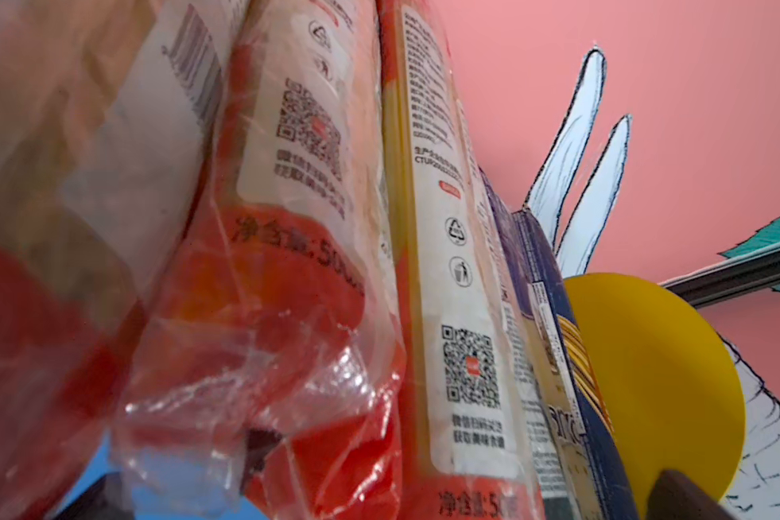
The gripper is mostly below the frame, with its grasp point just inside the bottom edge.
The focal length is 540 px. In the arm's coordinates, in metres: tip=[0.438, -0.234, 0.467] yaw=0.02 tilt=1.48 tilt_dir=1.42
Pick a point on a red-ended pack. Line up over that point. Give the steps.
Red-ended pack: at (264, 383)
Going straight down, the gripper lands at: (334, 513)
Gap right in the image ≈ -0.027 m
Gap up in the image ≈ 0.009 m
Image right, in the arm's axes = (cos(yaw), sin(yaw)) = (cos(0.02), sin(0.02)) = (1.000, 0.020)
Image up, in the arm's axes = (-sin(yaw), cos(yaw)) = (-0.020, 1.000)
Move = gap right × image right + gap up × image up = -0.027 × (1.000, 0.020) + 0.009 × (-0.020, 1.000) = (-0.027, 0.008) m
Goal = tip + move = (0.438, -0.234) + (-0.027, 0.008) = (0.411, -0.226) m
Distance to move = √((-0.027)² + 0.008²) = 0.028 m
Already lined up (within 0.02 m)? 0.028 ≥ 0.02, so no
